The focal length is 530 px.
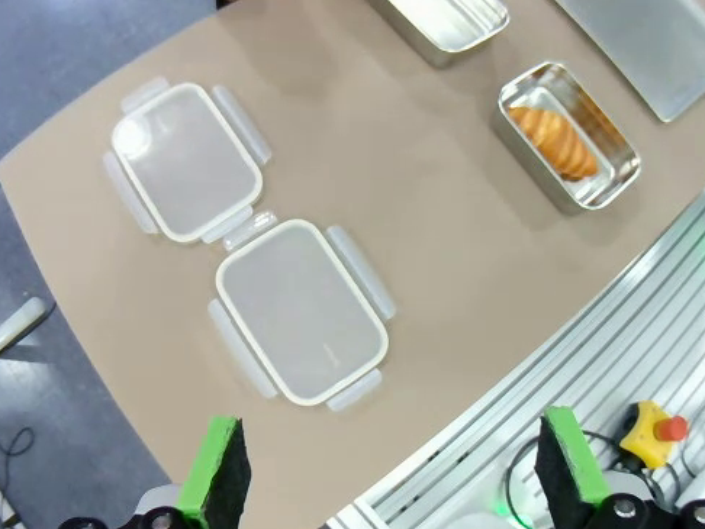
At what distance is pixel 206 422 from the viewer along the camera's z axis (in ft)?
1.764

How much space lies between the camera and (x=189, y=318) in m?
0.559

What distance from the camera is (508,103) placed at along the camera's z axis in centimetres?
62.6

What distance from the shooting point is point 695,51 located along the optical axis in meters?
0.714

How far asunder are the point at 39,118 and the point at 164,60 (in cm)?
121.4

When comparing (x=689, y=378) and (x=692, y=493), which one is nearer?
(x=692, y=493)

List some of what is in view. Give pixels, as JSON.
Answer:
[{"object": "clear lid", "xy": [298, 309]}]

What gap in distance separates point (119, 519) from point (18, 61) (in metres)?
1.574

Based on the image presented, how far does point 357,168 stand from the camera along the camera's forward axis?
0.611 m

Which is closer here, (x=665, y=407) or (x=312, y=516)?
(x=312, y=516)

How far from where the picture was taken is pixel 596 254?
0.614 metres

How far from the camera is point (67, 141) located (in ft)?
1.935

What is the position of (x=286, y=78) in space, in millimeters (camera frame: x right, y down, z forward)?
(-85, -232, 629)

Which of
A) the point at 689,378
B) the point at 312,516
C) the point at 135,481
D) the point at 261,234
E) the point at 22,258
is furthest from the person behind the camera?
the point at 22,258

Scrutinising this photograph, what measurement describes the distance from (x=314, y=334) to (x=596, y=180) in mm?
404

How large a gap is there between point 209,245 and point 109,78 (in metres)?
0.275

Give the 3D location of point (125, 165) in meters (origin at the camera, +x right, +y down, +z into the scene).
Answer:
(-0.273, -0.118, 0.584)

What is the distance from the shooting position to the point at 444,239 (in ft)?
1.972
